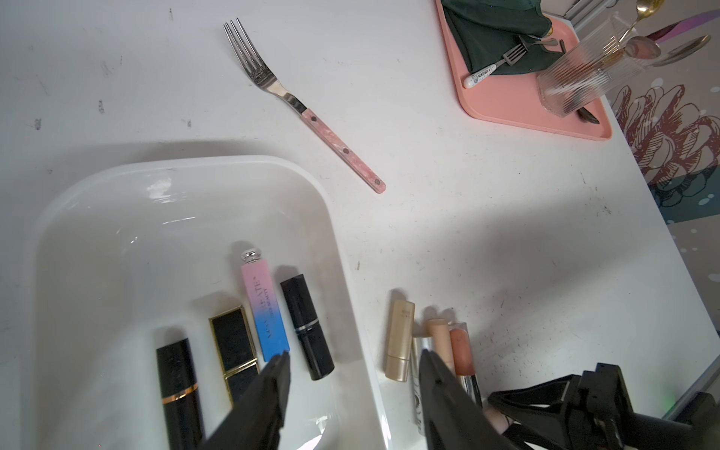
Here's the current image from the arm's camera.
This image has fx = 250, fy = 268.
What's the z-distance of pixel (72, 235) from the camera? around 0.138 m
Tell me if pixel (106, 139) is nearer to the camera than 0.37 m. yep
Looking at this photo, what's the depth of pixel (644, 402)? around 0.346 m
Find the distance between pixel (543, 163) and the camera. around 0.409 m
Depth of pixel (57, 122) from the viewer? around 0.196 m
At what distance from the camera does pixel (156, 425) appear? around 0.168 m
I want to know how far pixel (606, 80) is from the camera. around 0.395 m
